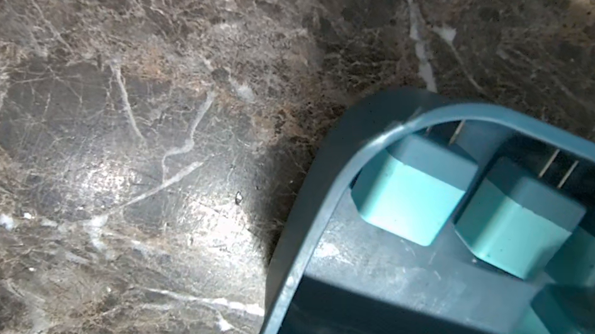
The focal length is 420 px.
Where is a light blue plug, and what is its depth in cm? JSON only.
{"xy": [411, 187], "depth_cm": 18.7}
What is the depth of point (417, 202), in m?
0.190
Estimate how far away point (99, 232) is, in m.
0.213
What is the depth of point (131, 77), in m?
0.191
